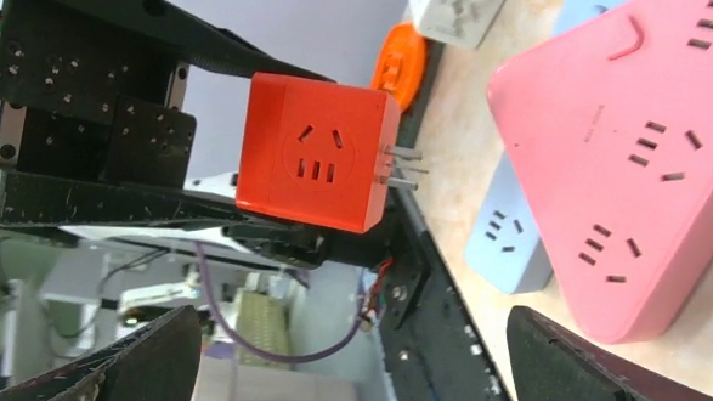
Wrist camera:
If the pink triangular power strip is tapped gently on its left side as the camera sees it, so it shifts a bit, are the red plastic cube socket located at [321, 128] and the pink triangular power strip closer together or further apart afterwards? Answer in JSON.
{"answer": "further apart"}

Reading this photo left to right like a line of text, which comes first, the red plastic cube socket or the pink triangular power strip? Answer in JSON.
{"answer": "the red plastic cube socket"}

